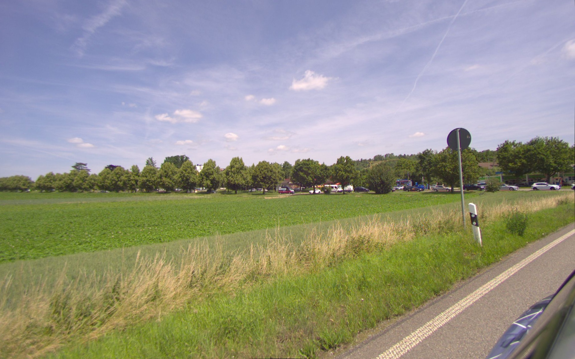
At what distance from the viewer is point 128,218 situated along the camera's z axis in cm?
2663

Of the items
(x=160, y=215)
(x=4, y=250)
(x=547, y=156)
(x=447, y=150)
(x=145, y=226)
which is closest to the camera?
(x=4, y=250)

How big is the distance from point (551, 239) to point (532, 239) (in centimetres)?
66

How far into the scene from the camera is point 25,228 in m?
20.4

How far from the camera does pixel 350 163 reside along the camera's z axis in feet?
240

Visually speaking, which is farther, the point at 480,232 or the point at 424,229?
the point at 424,229

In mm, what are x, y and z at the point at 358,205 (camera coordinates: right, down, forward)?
(9882, 3717, 39180)

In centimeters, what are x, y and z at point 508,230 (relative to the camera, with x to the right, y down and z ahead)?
(556, 131, 737)

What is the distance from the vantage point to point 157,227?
67.7 ft

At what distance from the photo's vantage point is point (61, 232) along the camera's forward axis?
62.0 feet

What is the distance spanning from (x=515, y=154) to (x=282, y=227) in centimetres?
8144

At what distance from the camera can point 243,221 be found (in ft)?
76.9

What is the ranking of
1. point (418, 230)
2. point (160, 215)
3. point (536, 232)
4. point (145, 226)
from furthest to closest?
1. point (160, 215)
2. point (145, 226)
3. point (418, 230)
4. point (536, 232)

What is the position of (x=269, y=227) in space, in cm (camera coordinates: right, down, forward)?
(-96, 330, 1980)

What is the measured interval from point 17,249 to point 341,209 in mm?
25824

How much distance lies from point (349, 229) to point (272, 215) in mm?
12086

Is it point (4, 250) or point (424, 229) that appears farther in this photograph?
point (4, 250)

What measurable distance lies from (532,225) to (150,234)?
1730 centimetres

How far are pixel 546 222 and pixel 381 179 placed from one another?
60734mm

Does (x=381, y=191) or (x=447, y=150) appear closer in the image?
(x=447, y=150)

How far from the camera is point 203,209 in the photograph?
36.6 m

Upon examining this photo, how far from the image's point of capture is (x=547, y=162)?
69.4 metres

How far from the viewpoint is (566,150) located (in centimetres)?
6913
